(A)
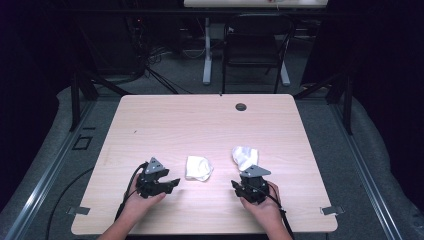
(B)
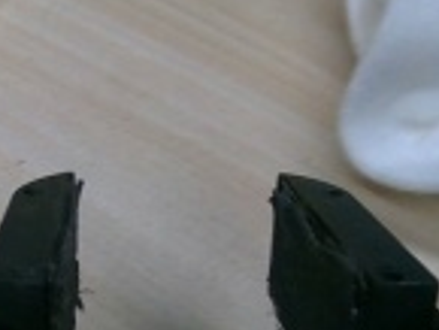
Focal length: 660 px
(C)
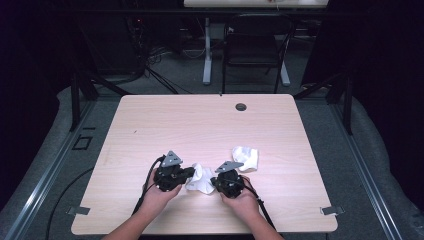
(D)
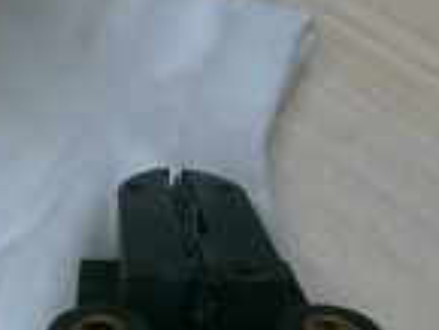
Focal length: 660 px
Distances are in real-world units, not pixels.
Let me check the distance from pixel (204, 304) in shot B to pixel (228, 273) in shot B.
8 mm.

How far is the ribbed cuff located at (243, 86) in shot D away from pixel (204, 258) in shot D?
40 mm.

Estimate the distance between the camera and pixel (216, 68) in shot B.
162 mm.

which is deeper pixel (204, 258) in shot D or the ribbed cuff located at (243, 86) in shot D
The ribbed cuff located at (243, 86) in shot D.

